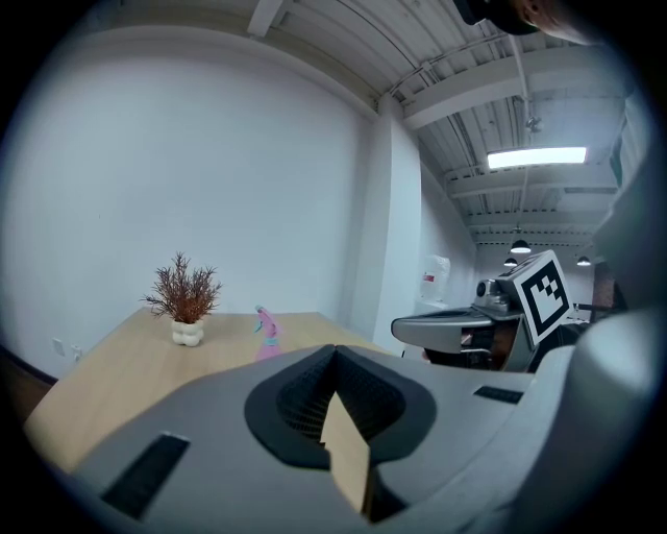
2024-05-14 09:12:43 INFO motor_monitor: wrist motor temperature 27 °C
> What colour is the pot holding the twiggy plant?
The pot is white.
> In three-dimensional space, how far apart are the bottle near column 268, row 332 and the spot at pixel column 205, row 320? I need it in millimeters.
509 mm.
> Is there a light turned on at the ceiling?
Yes, there is.
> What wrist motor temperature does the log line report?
The log line reports a wrist motor temperature of 27 °C.
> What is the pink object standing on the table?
A spray bottle.
